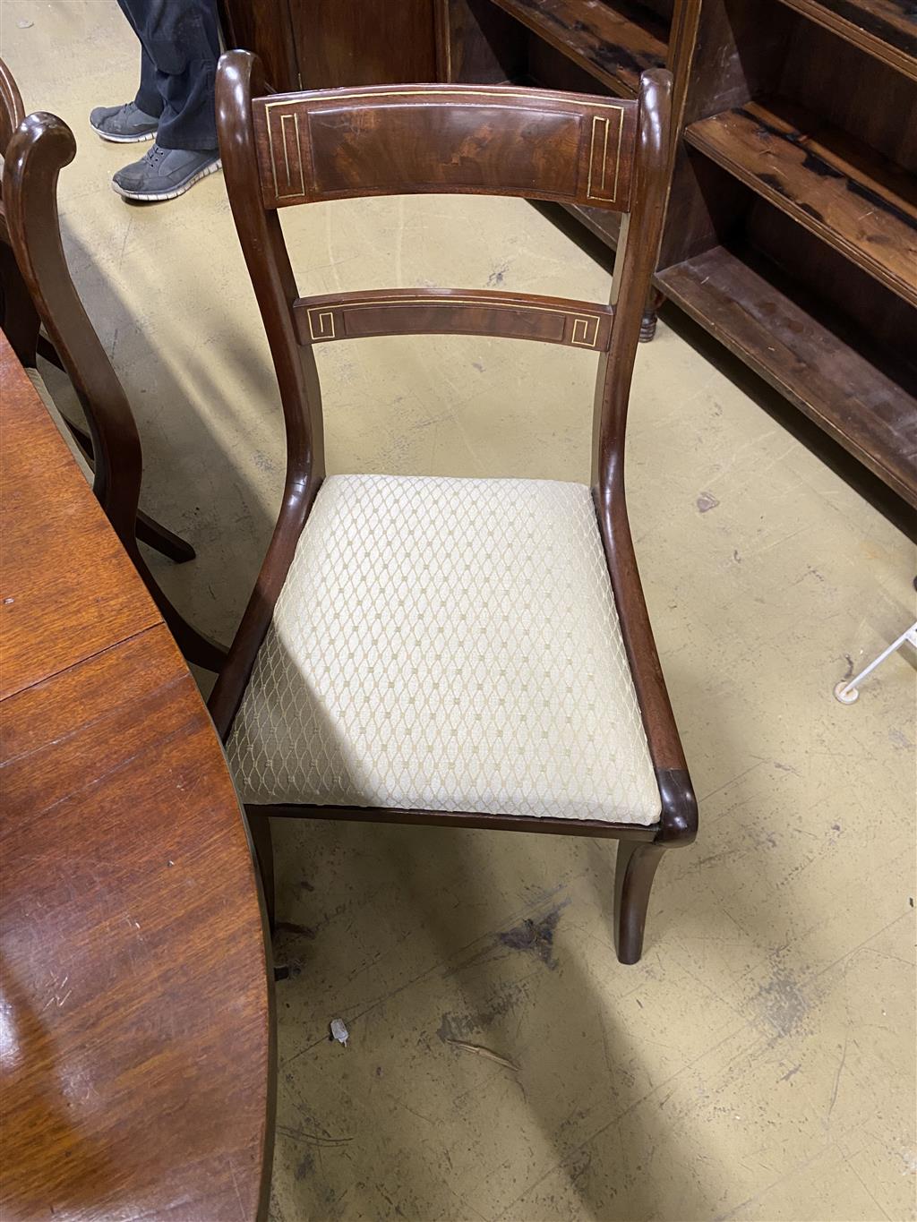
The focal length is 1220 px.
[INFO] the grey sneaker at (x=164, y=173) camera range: 275 centimetres
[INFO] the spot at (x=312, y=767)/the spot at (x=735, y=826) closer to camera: The spot at (x=312, y=767)
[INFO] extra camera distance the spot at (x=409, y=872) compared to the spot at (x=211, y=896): 81 centimetres
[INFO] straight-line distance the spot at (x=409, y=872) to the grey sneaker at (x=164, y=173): 181 centimetres
